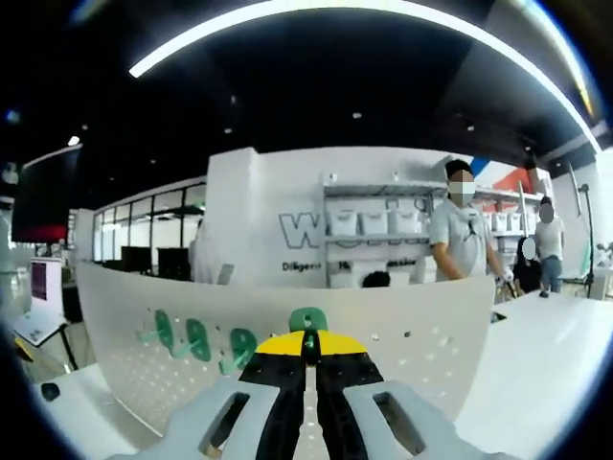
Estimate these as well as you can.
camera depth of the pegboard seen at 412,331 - 130 millimeters
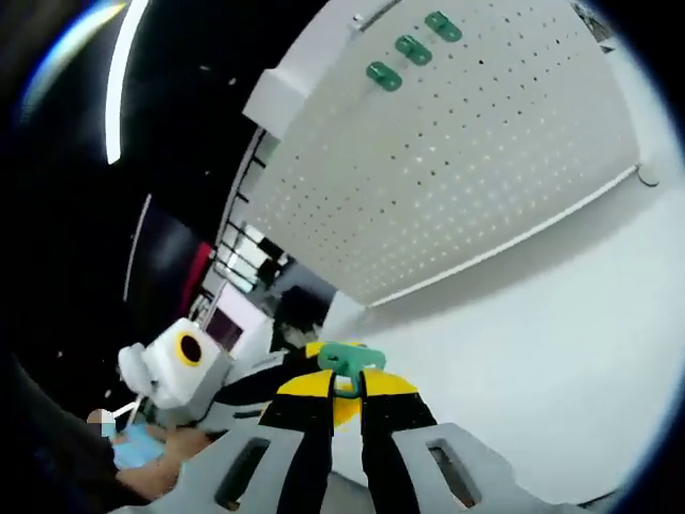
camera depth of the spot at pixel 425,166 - 270 millimeters
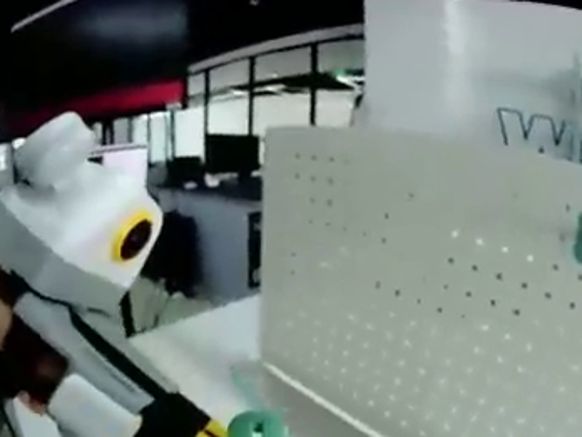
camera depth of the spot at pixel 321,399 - 454 millimeters
